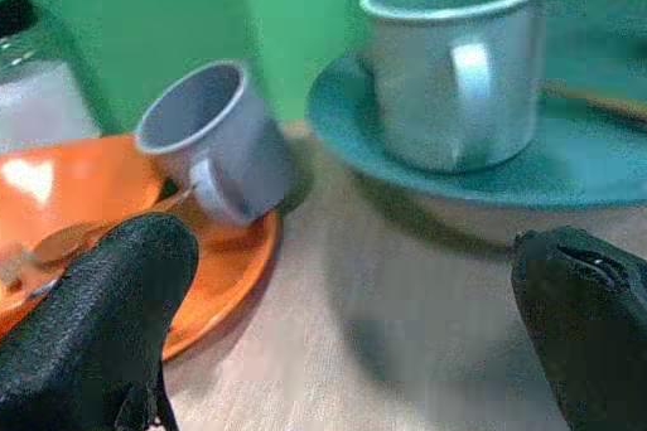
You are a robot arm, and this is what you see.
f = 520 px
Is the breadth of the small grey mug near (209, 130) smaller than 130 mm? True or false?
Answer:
true
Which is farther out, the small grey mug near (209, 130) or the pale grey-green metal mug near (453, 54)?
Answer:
It would be the small grey mug.
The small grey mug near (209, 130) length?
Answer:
It comes to about 101 mm.
